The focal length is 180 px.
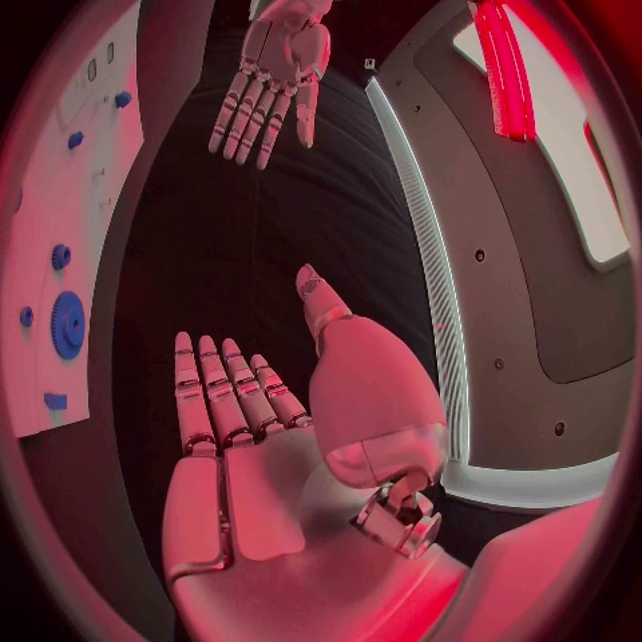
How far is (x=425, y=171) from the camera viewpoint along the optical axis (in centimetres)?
120.7

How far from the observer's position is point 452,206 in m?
1.061

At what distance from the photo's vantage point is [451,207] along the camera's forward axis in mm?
1072

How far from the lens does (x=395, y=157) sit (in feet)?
4.682

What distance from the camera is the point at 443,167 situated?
3.510 ft
